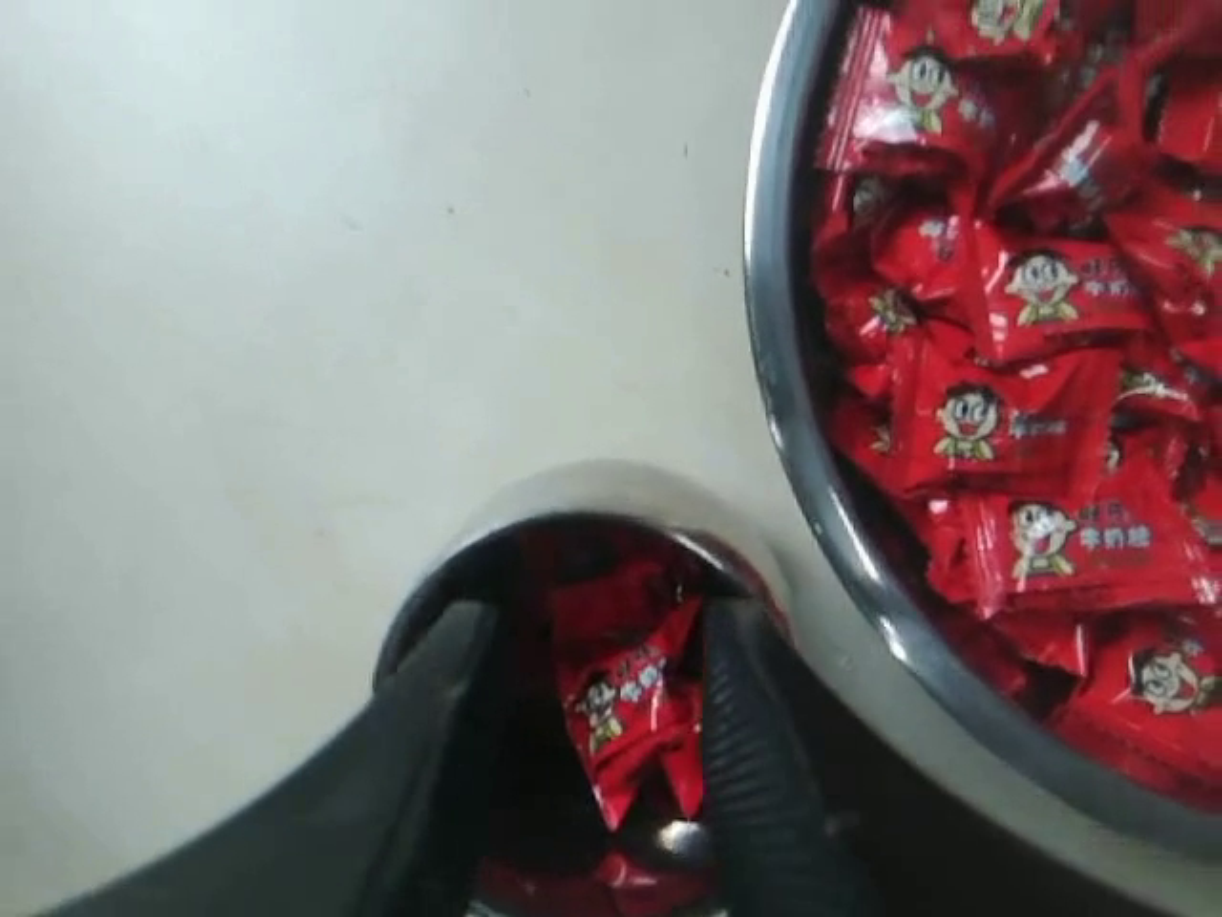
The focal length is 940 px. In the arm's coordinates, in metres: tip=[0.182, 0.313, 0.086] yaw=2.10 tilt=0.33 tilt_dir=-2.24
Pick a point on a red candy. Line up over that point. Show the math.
Red candy: pixel (621, 698)
Where the gripper would land: (640, 562)
Error right in the image ≈ -0.003 m
Error up in the image ≈ -0.026 m
Image right, in the arm's axes = (cos(yaw), sin(yaw)) = (cos(2.10), sin(2.10)) = (-0.505, 0.863)
Image up, in the arm's axes = (-sin(yaw), cos(yaw)) = (-0.863, -0.505)
Move = error right × image right + error up × image up = -0.003 × (-0.505, 0.863) + (-0.026) × (-0.863, -0.505) = (0.024, 0.011) m
Goal = tip + move = (0.182, 0.313) + (0.024, 0.011) = (0.206, 0.324) m
Length of the move = √(0.024² + 0.011²) = 0.026 m
Lined up before the move (within 0.02 m)? 0.026 ≥ 0.02, so no
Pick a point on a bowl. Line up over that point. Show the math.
Bowl: pixel (774, 287)
Where the gripper would land: (640, 562)
Error right in the image ≈ 0.024 m
Error up in the image ≈ 0.054 m
Image right, in the arm's axes = (cos(yaw), sin(yaw)) = (cos(2.10), sin(2.10)) = (-0.505, 0.863)
Image up, in the arm's axes = (-sin(yaw), cos(yaw)) = (-0.863, -0.505)
Move = error right × image right + error up × image up = 0.024 × (-0.505, 0.863) + 0.054 × (-0.863, -0.505) = (-0.059, -0.007) m
Goal = tip + move = (0.182, 0.313) + (-0.059, -0.007) = (0.123, 0.306) m
Length of the move = √((-0.059)² + (-0.007)²) = 0.059 m
Lined up before the move (within 0.02 m)? 0.059 ≥ 0.02, so no
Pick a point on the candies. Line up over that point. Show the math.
Candies: pixel (1012, 383)
Where the gripper would land: (640, 562)
Error right in the image ≈ 0.069 m
Error up in the image ≈ 0.037 m
Image right, in the arm's axes = (cos(yaw), sin(yaw)) = (cos(2.10), sin(2.10)) = (-0.505, 0.863)
Image up, in the arm's axes = (-sin(yaw), cos(yaw)) = (-0.863, -0.505)
Move = error right × image right + error up × image up = 0.069 × (-0.505, 0.863) + 0.037 × (-0.863, -0.505) = (-0.067, 0.041) m
Goal = tip + move = (0.182, 0.313) + (-0.067, 0.041) = (0.115, 0.354) m
Length of the move = √((-0.067)² + 0.041²) = 0.079 m
Lined up before the move (within 0.02 m)? 0.079 ≥ 0.02, so no
